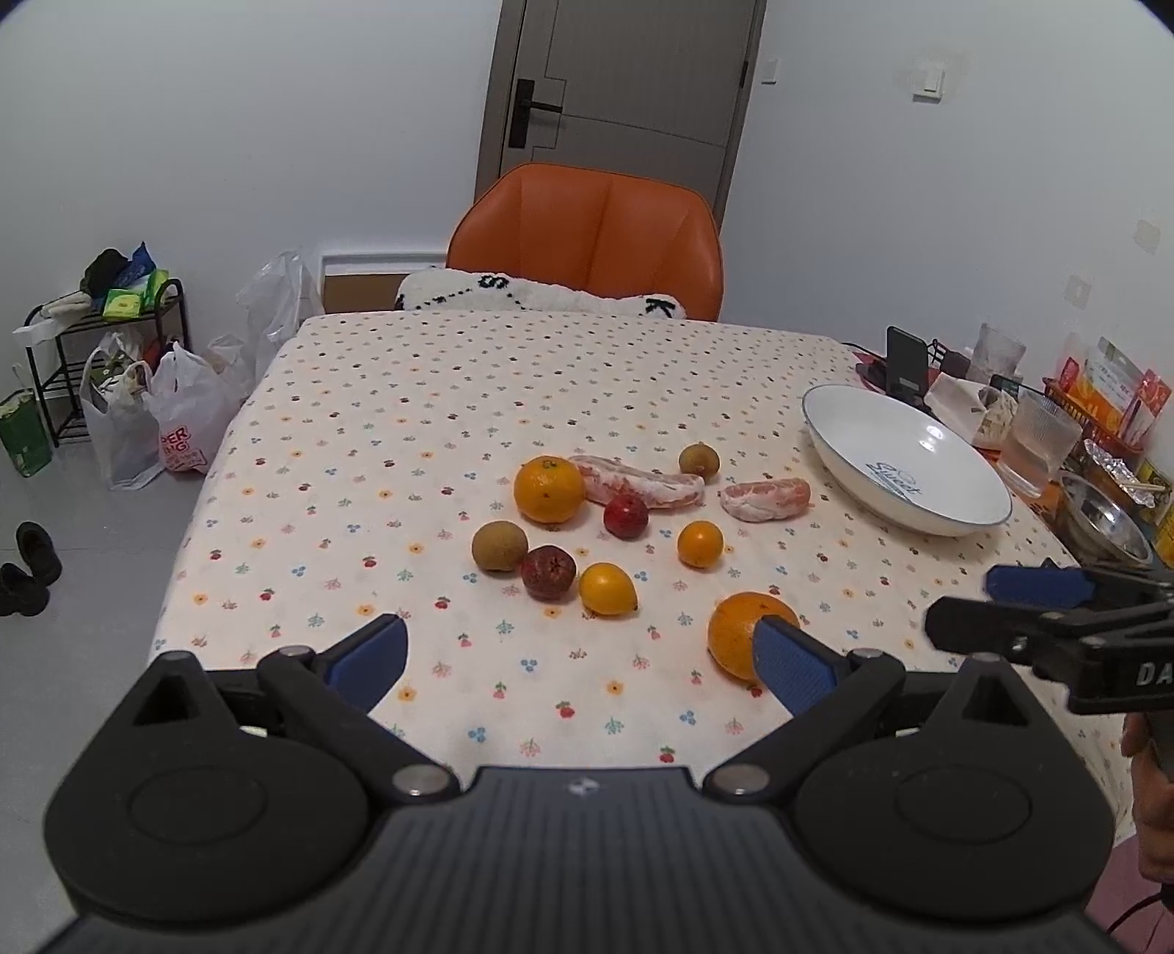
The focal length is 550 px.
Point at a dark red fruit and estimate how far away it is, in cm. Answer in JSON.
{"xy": [625, 518], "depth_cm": 30.1}
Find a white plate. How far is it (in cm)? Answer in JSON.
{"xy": [890, 455], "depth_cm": 44.1}
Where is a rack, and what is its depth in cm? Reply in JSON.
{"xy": [173, 296], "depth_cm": 131.0}
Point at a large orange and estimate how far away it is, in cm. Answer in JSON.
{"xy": [731, 624], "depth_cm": 22.8}
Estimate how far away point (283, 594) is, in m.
0.23
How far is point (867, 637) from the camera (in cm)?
26.8
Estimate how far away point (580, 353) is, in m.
0.52
